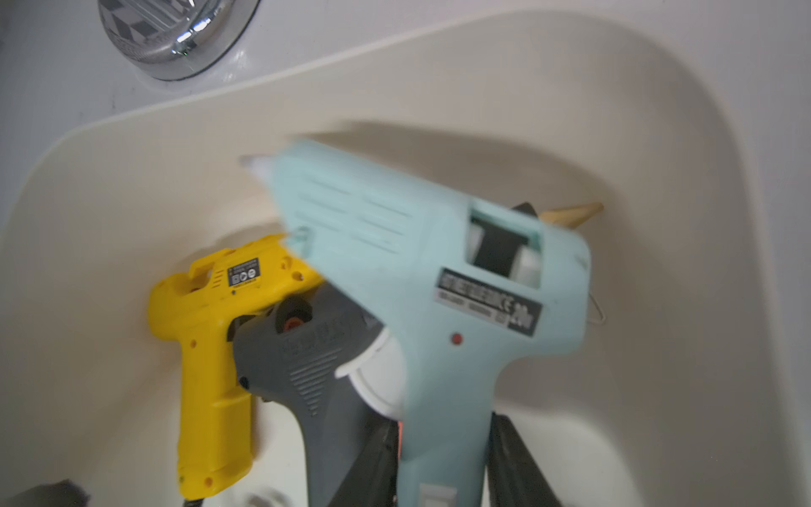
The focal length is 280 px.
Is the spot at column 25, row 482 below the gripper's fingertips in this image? Yes.
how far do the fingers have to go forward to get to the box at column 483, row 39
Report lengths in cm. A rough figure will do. About 2 centimeters, forward only.
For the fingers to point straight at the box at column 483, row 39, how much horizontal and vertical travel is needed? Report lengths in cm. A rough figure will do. Move the gripper 1 centimeter to the right and 10 centimeters up.
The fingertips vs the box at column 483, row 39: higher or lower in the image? The fingertips are lower in the image.
